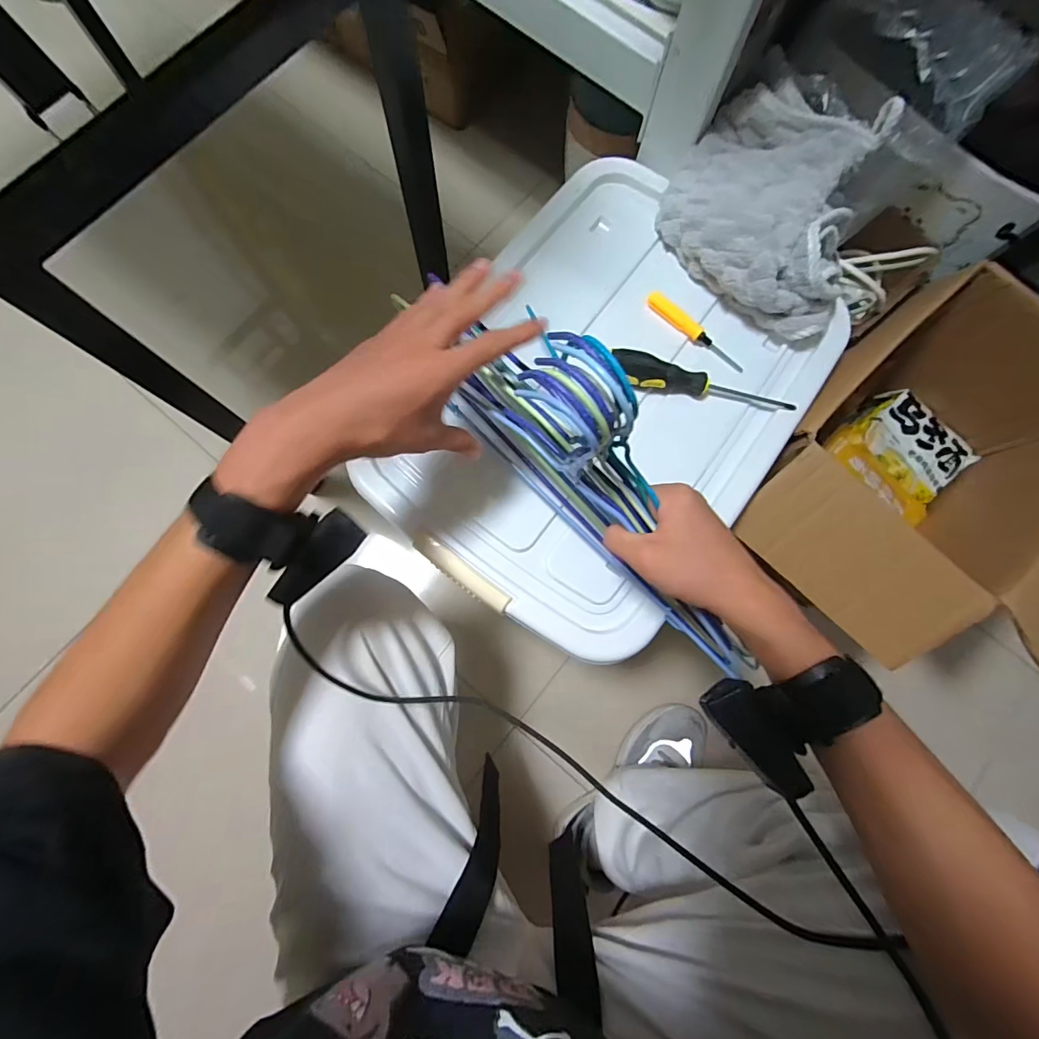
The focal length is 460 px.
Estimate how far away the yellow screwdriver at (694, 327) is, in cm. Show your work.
Opposite edges: (649, 295), (742, 370)
Physical size across the line of sight ≈ 13.0 cm
Size in pixels = √((742 − 649)² + (370 − 295)²) = 119 px
Depth = focal length × physical size ÷ size in pixels = 460 × 13.0 ÷ 119 = 50.3 cm
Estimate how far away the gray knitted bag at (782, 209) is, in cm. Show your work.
Opposite edges: (824, 80), (744, 317)
Physical size across the line of sight ≈ 26.4 cm
Size in pixels = √((824 − 744)² + (317 − 80)²) = 250 px
Depth = focal length × physical size ÷ size in pixels = 460 × 26.4 ÷ 250 = 48.6 cm
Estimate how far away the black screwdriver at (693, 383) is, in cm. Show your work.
Opposite edges: (615, 348), (793, 411)
Physical size across the line of sight ≈ 19.7 cm
Size in pixels = √((793 − 615)² + (411 − 348)²) = 189 px
Depth = focal length × physical size ÷ size in pixels = 460 × 19.7 ÷ 189 = 47.9 cm
